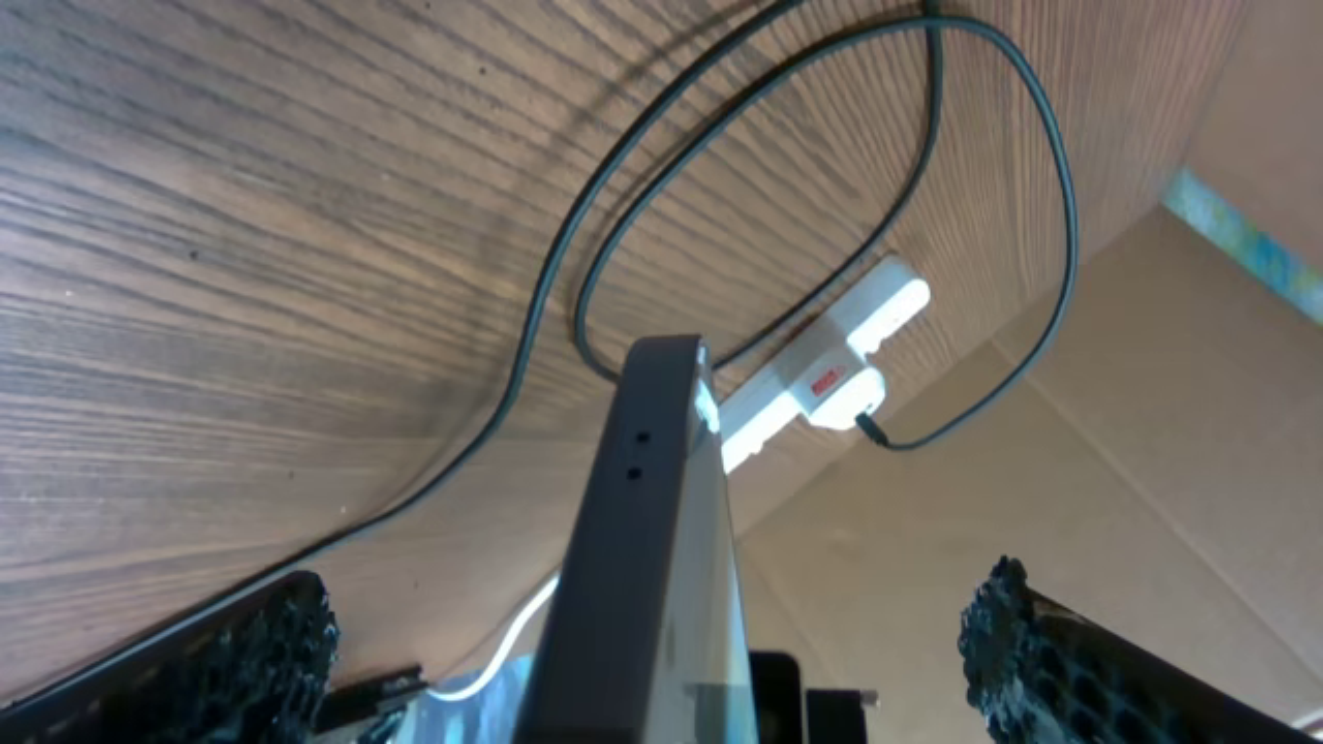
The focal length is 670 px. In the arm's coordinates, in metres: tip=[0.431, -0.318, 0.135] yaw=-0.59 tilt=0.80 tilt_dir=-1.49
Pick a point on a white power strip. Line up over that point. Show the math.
White power strip: at (827, 373)
Where the gripper would land: (330, 69)
Offset right in the picture ~ 0.182 m
Offset up in the picture ~ -0.251 m
Picture right, in the arm's axes = (cos(yaw), sin(yaw)) = (cos(-0.59), sin(-0.59)) = (0.831, -0.556)
Picture up, in the arm's axes = (-sin(yaw), cos(yaw)) = (0.556, 0.831)
Move = offset right * picture right + offset up * picture up = 0.182 * (0.831, -0.556) + (-0.251) * (0.556, 0.831) = (0.012, -0.310) m
Goal = tip + move = (0.431, -0.318) + (0.012, -0.310) = (0.443, -0.628) m
Distance to move = sqrt(0.012**2 + (-0.310)**2) = 0.310 m
Lined up to begin with (within 0.02 m)? 0.310 >= 0.02, so no
